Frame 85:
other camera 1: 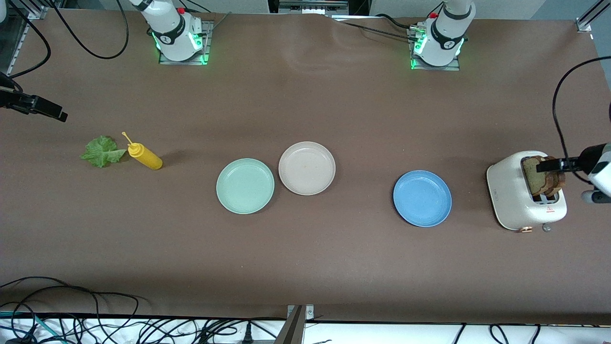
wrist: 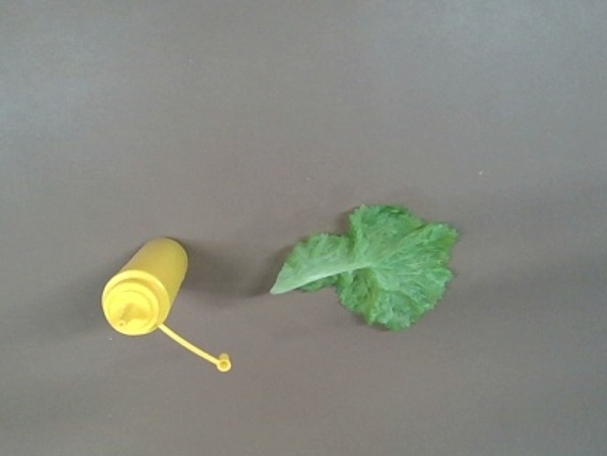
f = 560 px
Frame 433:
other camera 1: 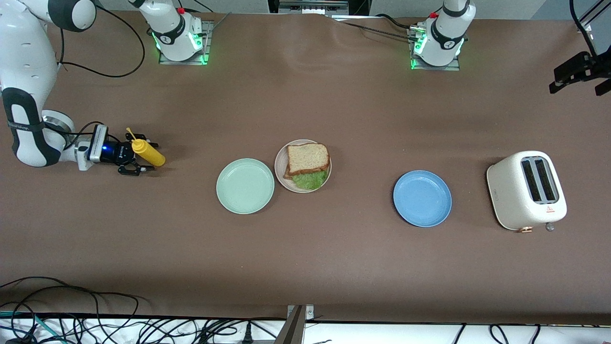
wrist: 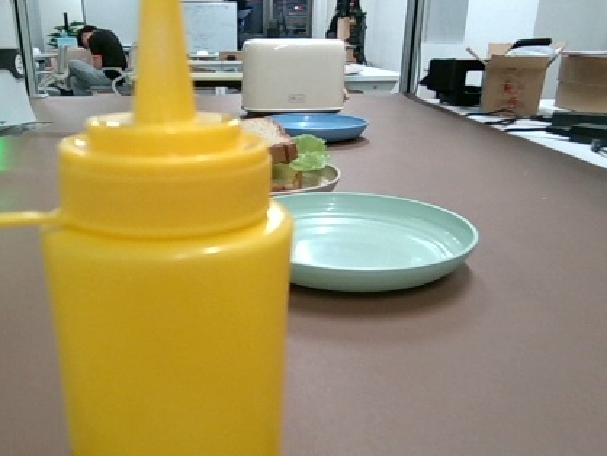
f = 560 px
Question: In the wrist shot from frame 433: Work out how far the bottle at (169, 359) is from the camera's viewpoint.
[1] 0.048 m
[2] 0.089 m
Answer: [2]

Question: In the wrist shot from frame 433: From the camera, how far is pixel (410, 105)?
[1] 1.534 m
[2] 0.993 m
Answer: [1]

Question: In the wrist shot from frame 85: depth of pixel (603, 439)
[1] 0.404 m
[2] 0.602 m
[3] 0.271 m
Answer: [2]

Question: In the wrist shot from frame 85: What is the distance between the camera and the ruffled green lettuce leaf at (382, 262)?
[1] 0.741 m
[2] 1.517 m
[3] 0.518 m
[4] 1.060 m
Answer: [3]

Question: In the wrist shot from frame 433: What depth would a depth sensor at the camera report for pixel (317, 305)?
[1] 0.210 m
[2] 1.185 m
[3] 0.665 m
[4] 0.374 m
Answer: [4]

